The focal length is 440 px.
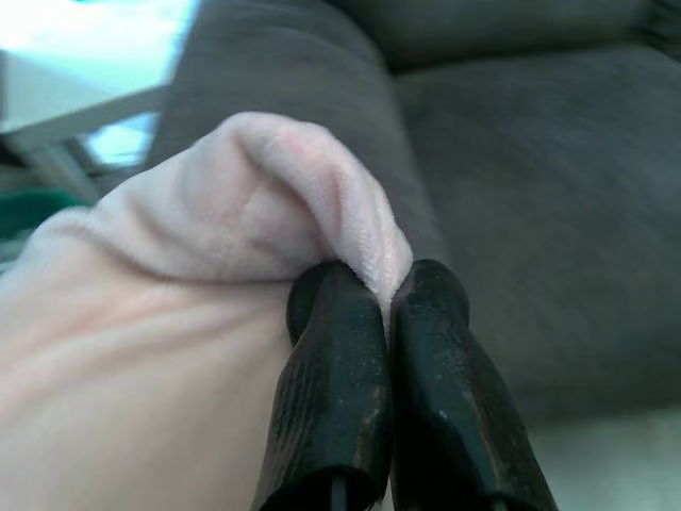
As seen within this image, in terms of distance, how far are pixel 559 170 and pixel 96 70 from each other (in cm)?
87.0

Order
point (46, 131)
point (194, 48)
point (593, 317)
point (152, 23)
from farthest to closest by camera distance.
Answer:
point (152, 23), point (46, 131), point (194, 48), point (593, 317)

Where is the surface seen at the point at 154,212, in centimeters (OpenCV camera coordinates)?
(-4.5, -1.0, 10.6)

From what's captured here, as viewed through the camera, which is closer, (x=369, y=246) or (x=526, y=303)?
(x=369, y=246)

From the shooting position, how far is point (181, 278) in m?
0.11

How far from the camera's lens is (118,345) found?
10.0cm

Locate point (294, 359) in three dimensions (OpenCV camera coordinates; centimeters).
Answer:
(-0.7, 1.6, 6.7)

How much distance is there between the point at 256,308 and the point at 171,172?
40mm

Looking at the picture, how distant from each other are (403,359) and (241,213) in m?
0.05

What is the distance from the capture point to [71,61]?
34.71 inches

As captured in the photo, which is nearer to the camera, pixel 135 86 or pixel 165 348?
pixel 165 348

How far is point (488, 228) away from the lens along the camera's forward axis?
449 mm

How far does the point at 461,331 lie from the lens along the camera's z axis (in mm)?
65

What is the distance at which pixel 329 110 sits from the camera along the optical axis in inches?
16.21

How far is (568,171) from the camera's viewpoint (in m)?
0.48

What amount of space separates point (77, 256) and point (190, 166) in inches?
1.66

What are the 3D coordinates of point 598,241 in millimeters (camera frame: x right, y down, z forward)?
(265, -14, 432)

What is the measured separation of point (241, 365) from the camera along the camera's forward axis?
0.318 feet

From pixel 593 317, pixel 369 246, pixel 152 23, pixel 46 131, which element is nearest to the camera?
pixel 369 246

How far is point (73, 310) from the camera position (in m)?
0.11

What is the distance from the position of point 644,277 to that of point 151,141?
48.4 cm

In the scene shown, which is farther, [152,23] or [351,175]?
[152,23]
